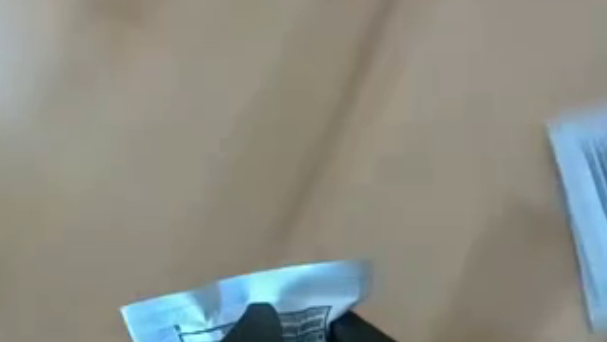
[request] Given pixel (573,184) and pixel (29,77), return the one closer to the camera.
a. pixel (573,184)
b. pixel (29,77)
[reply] a
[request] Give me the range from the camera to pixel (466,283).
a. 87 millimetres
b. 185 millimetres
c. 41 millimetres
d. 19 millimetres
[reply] b
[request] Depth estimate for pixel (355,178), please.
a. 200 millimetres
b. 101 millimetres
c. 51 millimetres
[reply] a
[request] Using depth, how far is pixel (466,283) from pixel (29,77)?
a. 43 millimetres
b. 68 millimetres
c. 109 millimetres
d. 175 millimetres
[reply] d
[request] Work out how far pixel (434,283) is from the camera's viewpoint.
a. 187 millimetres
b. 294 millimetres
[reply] a
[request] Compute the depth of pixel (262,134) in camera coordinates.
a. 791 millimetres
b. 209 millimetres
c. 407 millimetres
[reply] b
